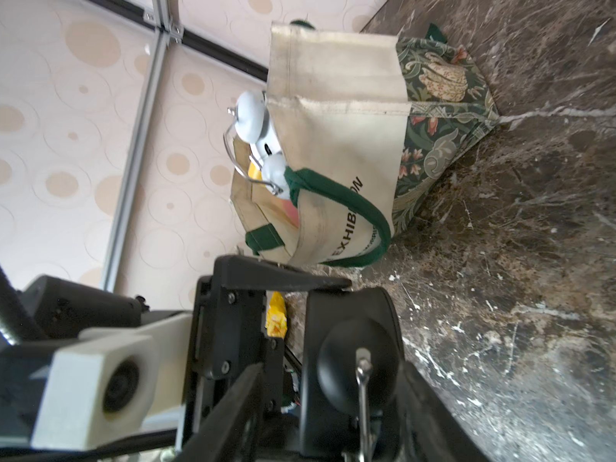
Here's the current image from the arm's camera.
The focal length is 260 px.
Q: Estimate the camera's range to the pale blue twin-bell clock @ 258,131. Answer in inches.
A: 10.2
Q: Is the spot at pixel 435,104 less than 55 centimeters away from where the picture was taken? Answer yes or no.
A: yes
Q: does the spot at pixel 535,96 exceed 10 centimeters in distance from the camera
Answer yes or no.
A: yes
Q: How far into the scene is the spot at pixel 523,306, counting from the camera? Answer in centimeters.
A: 20.9
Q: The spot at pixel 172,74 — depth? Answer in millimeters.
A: 754
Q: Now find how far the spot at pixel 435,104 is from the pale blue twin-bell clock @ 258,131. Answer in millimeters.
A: 177
